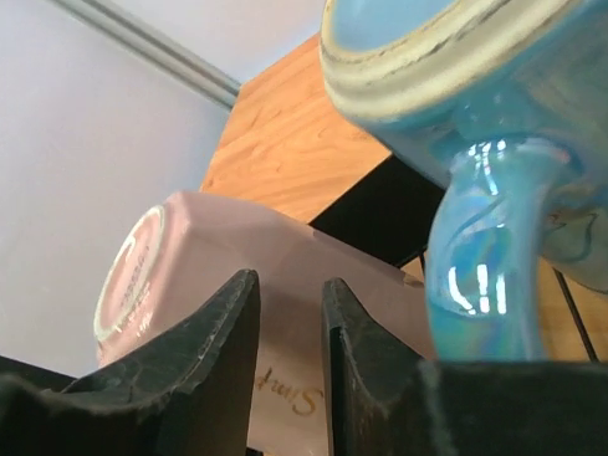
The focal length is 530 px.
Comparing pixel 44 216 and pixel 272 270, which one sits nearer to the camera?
pixel 272 270

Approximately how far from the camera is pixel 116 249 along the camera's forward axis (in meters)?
0.628

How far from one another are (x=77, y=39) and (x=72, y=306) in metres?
0.314

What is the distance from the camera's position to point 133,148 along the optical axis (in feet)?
2.135

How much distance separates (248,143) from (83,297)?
10.03 inches

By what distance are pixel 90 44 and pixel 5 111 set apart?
5.08 inches

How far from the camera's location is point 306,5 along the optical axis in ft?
1.738

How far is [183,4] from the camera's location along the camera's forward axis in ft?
1.940

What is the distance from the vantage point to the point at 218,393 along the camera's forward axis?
0.312ft

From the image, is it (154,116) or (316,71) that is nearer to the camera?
(316,71)

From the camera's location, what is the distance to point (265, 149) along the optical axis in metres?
0.525

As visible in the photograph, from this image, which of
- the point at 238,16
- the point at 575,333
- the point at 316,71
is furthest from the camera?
the point at 238,16

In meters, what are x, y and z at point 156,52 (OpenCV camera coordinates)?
(-0.186, -0.221, 0.664)

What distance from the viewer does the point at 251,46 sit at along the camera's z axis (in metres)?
0.624

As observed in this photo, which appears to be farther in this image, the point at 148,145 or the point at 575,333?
the point at 148,145

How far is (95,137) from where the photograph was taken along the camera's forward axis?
0.629 metres

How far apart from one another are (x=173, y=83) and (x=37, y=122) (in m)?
0.172

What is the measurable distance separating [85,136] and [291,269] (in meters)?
0.538

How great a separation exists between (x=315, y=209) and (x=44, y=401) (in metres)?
0.348

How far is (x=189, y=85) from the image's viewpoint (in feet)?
2.284

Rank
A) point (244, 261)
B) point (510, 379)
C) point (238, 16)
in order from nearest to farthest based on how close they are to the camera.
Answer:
point (510, 379) → point (244, 261) → point (238, 16)

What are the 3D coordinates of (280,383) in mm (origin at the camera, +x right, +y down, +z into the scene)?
(-7, 46, 159)

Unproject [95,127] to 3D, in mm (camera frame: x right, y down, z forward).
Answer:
(-247, -120, 630)
